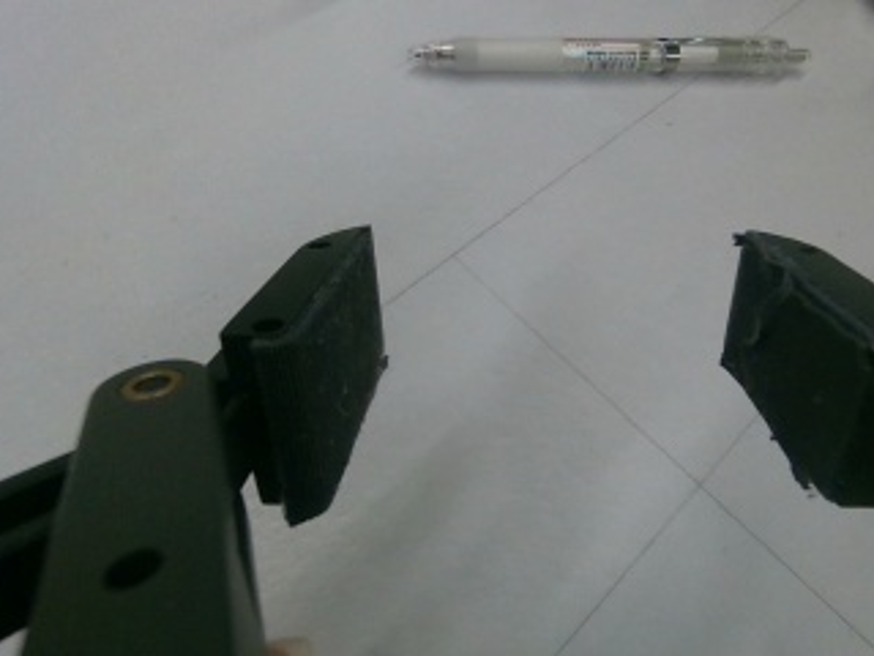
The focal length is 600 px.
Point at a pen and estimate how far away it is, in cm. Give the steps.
Location: (607, 53)
Edge pixels: (413, 56), (807, 56)
Apparent size = 807 - 413 = 394 px
Actual size ≈ 14.7 cm
Depth = focal length * actual size / apparent size = 600 * 14.7 / 394 = 22.4 cm
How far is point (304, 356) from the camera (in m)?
0.077
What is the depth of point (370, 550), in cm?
13.6
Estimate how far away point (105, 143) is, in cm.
18.4
